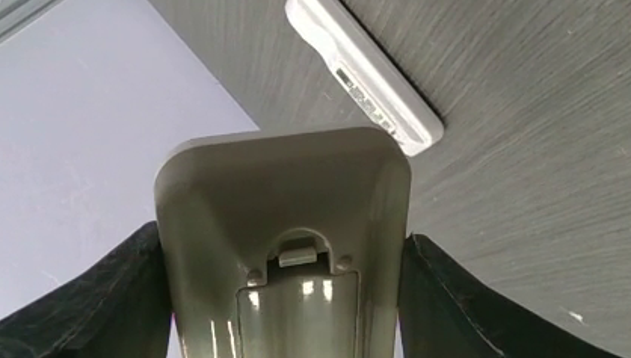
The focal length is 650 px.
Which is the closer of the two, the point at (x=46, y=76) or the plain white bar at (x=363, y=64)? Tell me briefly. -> Going with the plain white bar at (x=363, y=64).
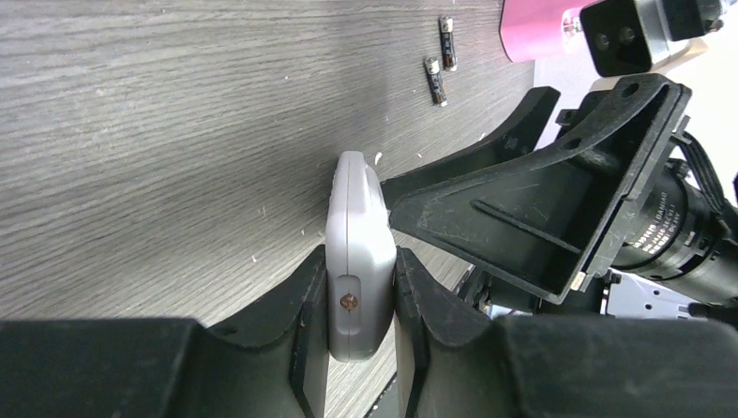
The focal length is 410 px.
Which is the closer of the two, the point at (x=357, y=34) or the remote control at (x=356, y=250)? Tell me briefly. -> Going with the remote control at (x=356, y=250).
